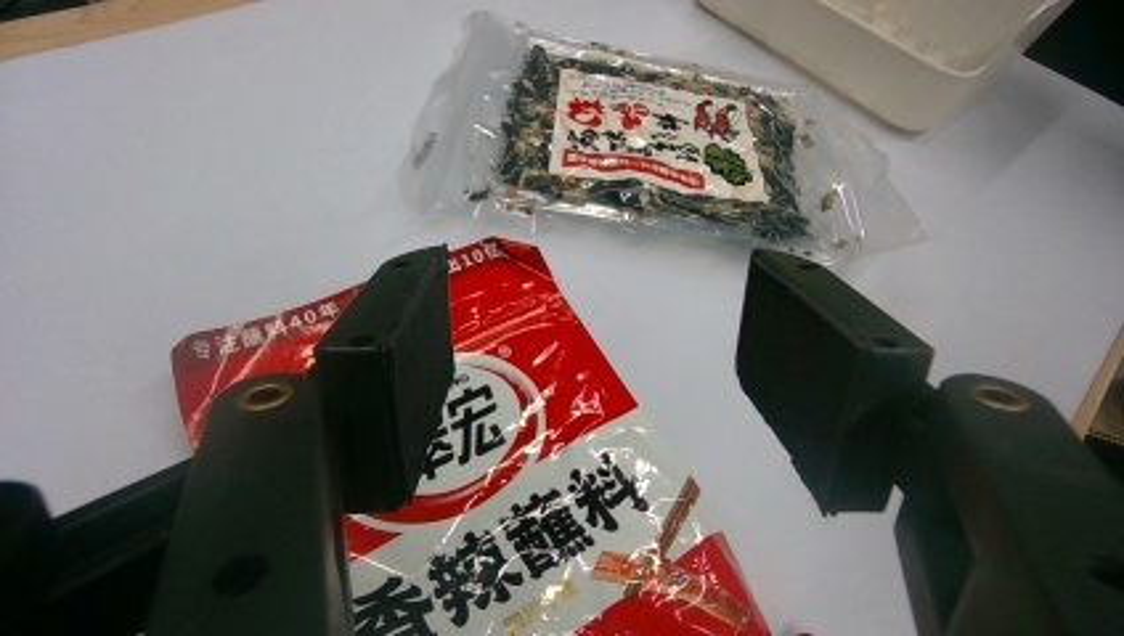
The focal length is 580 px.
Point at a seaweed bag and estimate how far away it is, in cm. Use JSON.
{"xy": [571, 128], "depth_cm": 32.1}
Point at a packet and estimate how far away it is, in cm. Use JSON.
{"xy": [555, 536], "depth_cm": 20.4}
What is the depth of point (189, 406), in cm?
20.0
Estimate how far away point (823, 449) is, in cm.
8.5
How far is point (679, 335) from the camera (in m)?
0.270
